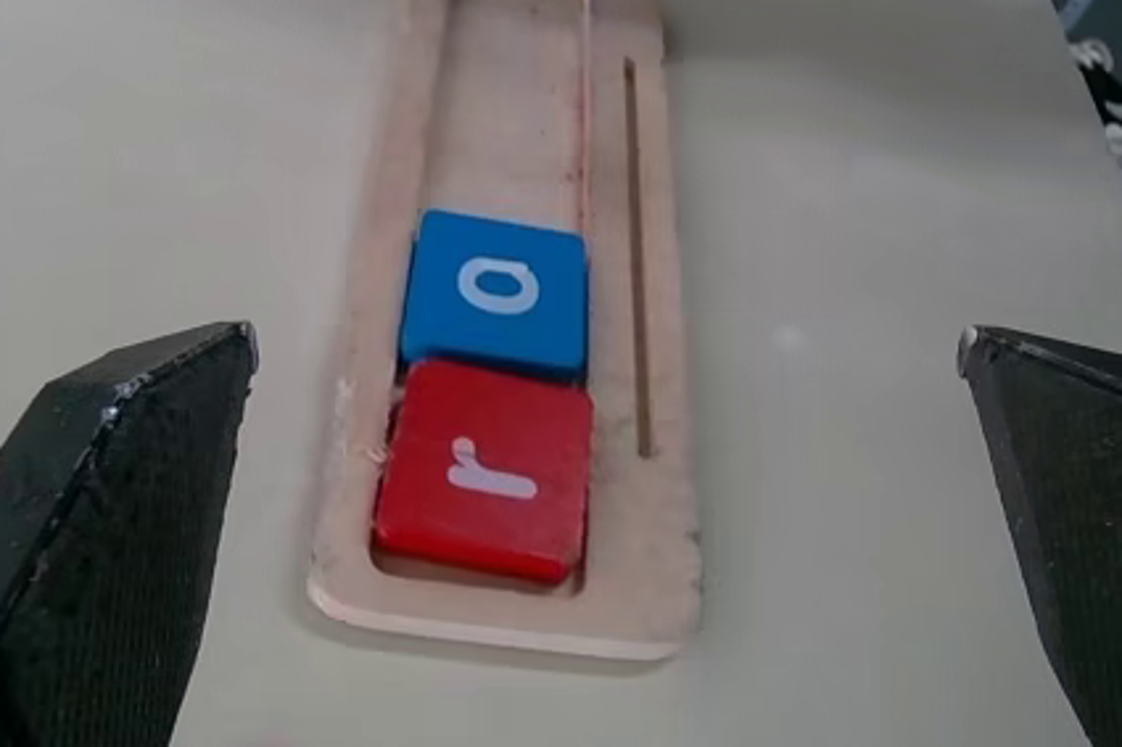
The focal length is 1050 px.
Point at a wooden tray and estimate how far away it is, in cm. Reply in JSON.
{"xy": [529, 85], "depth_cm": 22.6}
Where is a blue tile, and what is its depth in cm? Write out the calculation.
Location: (495, 283)
Edge pixels: (409, 285), (588, 304)
Apparent size = √((588 − 409)² + (304 − 285)²) = 180 px
Actual size ≈ 3.1 cm
Depth = focal length × actual size ÷ apparent size = 1050 × 3.1 ÷ 180 = 18.1 cm
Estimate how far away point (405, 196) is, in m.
0.194
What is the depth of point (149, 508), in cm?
7.5
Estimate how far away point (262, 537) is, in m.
0.149
